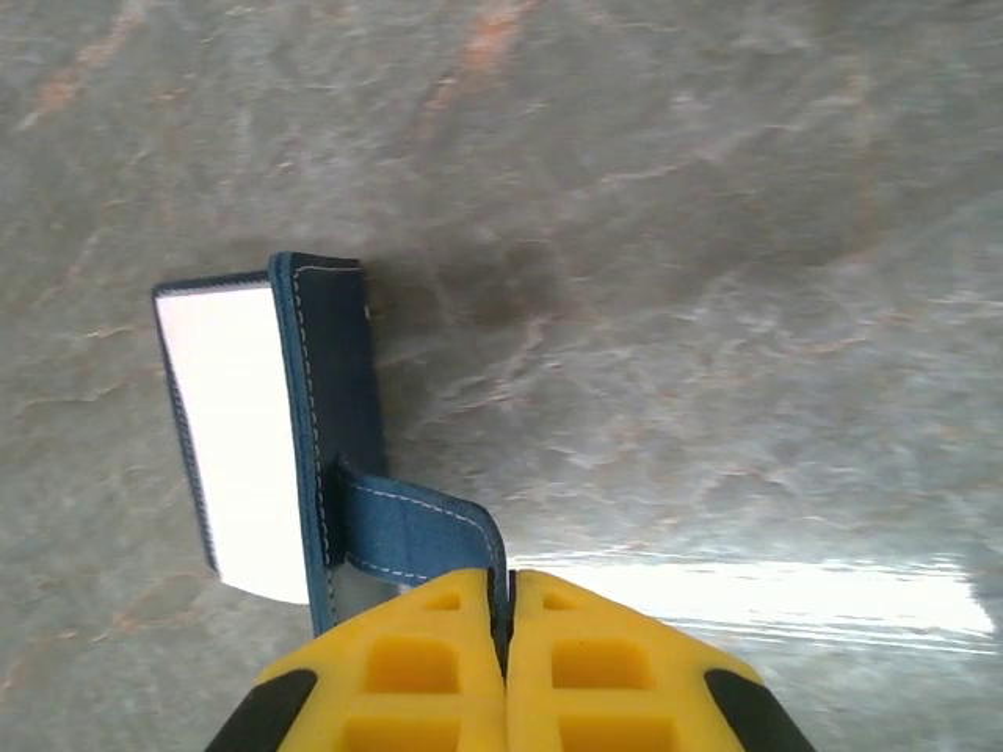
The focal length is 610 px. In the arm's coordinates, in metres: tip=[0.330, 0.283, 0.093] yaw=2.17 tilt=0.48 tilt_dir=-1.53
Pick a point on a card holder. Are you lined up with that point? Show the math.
Card holder: at (270, 509)
Spot straight below the gripper: (625, 452)
Offset right in the image ≈ -0.101 m
Offset up in the image ≈ -0.025 m
Image right, in the arm's axes = (cos(yaw), sin(yaw)) = (cos(2.17), sin(2.17)) = (-0.564, 0.826)
Image up, in the arm's axes = (-sin(yaw), cos(yaw)) = (-0.826, -0.564)
Move = offset right × image right + offset up × image up = -0.101 × (-0.564, 0.826) + (-0.025) × (-0.826, -0.564) = (0.078, -0.069) m
New position = tip + move = (0.330, 0.283) + (0.078, -0.069) = (0.408, 0.214) m
Length of the move = √(0.078² + (-0.069)²) = 0.104 m
Lined up (within 0.02 m)? 0.104 ≥ 0.02, so no
